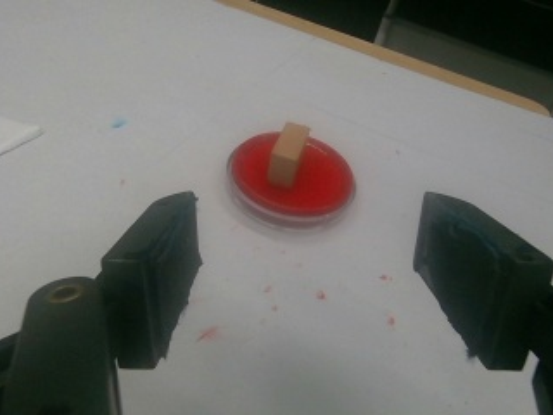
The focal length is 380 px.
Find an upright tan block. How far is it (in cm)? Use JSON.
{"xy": [287, 154], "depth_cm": 20.2}
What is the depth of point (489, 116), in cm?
36.3
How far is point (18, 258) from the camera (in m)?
0.17
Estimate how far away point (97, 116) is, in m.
0.26
